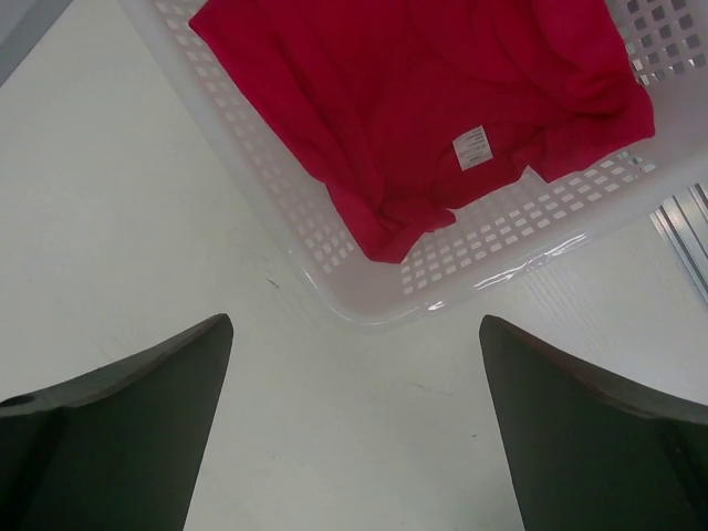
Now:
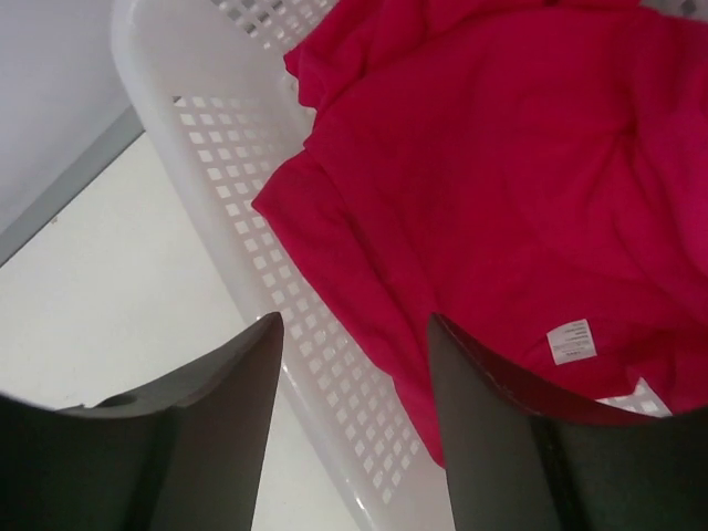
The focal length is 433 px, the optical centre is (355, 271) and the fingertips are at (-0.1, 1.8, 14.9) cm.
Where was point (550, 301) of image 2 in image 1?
[452, 112]
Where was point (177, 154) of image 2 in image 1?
out of view
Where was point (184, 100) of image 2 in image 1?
out of view
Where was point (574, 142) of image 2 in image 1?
out of view
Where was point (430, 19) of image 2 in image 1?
out of view
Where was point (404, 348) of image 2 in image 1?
[334, 158]
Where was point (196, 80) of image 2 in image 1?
out of view
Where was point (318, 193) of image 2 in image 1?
[247, 18]
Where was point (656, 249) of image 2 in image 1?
[527, 48]
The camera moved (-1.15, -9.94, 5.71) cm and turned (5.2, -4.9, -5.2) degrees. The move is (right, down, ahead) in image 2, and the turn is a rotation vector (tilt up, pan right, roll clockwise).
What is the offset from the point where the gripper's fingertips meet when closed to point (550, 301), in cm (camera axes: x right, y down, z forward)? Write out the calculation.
In image 1: (452, 112)
Lens distortion: small
With the camera's turn undone = (452, 112) rotated by (-5.2, 4.9, 5.2) degrees = (501, 163)
Parallax in y = 163 - 301 = -138 px
Pixels from centre = 163 - 271 = -108 px
Depth = (focal length · move down - pixels from centre · move ahead) / parallax = (433 · (-9.94) - (-108) · 5.71) / (-138) = (-4304.02 - (-616.68)) / (-138) = -3687.34 / (-138) = 26.7 cm
Right of the camera = (x - centre x) · depth / focal length = (550 - 355) · 26.7 / 433 = 12.0 cm
Down from the camera = (y - centre y) · depth / focal length = (301 - 271) · 26.7 / 433 = 1.8 cm
From the fingertips = (right, down, depth) - fingertips = (12.0, 1.8, 26.7) - (-0.1, 1.8, 14.9) = (12.1, 0.0, 11.8) cm
Between the fingers? no
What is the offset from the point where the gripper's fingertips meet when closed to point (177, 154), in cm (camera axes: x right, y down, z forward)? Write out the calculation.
In image 1: out of view, so can't triangulate
Depth by eye ≈ 22.9 cm
Right of the camera = (x - centre x) · depth / focal length = (177 - 355) · 22.9 / 433 = -9.4 cm
Down from the camera = (y - centre y) · depth / focal length = (154 - 271) · 22.9 / 433 = -6.2 cm
From the fingertips = (right, down, depth) - fingertips = (-9.4, -6.2, 22.9) - (-0.1, 1.8, 14.9) = (-9.3, -8.0, 8.0) cm
Between the fingers? no
